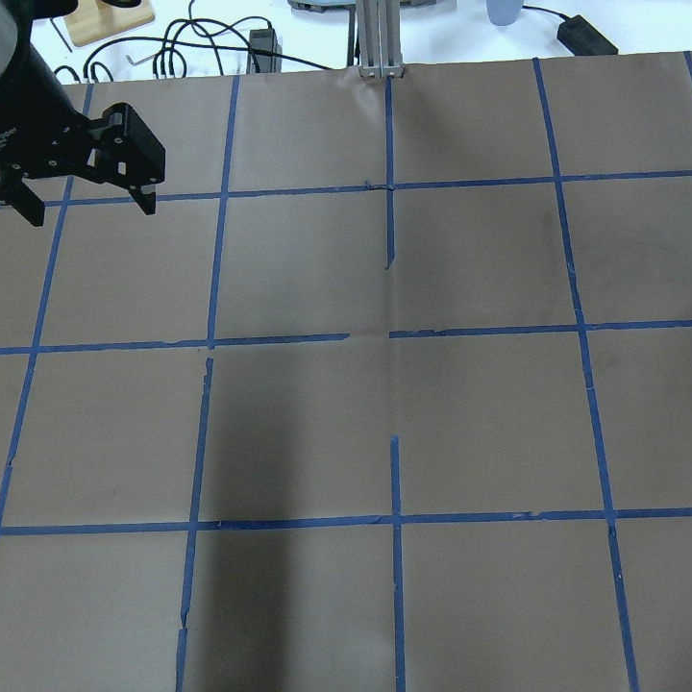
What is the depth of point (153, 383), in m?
0.876
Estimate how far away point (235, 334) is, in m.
0.899
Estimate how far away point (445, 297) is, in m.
0.904
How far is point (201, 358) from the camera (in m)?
0.886
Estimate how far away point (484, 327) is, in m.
0.877
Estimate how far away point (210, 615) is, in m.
0.750
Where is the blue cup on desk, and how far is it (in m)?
(503, 12), 1.186 m
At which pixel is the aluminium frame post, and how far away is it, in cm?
(379, 21), 97.0 cm
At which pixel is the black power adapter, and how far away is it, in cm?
(580, 37), 115.5 cm
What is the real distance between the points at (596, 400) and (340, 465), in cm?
32.5
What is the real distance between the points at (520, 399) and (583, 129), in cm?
44.2
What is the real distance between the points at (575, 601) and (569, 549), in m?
0.056
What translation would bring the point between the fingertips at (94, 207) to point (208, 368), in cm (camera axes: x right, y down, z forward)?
0.8, 14.2, 33.2
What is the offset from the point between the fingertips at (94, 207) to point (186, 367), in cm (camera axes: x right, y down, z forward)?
-2.0, 14.1, 33.3
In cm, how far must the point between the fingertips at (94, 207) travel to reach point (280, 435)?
38.4
